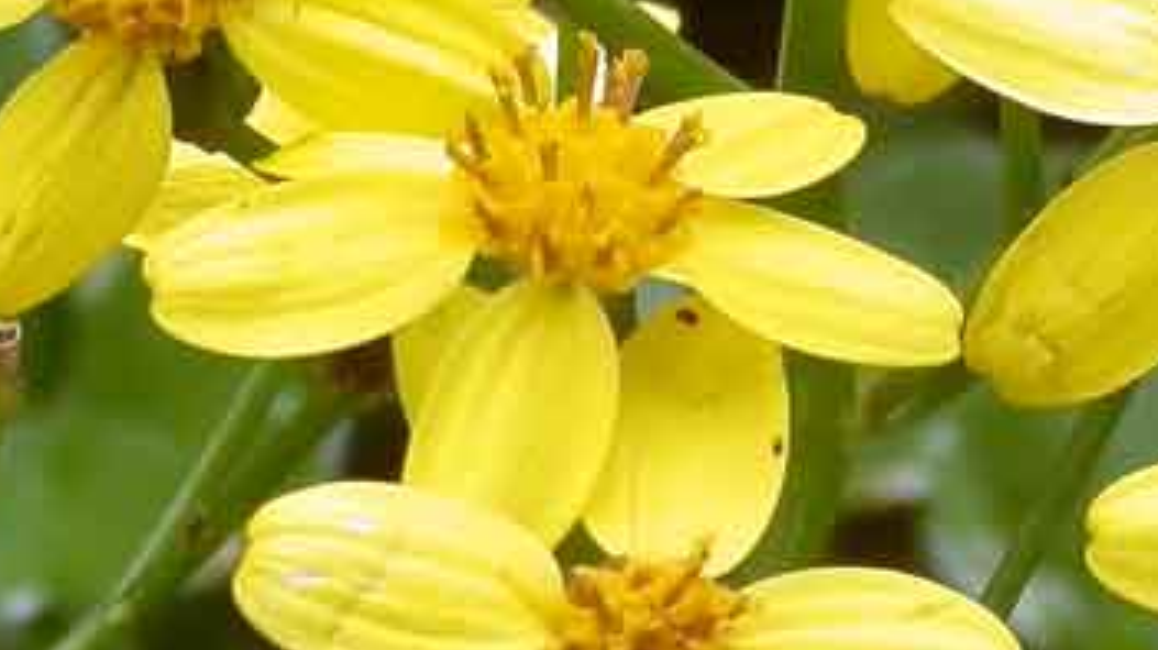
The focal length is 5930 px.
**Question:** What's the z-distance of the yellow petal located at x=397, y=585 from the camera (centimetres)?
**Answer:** about 17.6 cm

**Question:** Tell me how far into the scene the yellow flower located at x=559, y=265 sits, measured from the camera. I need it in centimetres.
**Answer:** about 18.0 cm

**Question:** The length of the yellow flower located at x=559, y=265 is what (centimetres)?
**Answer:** about 2.5 cm

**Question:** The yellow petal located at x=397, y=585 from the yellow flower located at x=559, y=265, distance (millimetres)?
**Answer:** about 11 mm

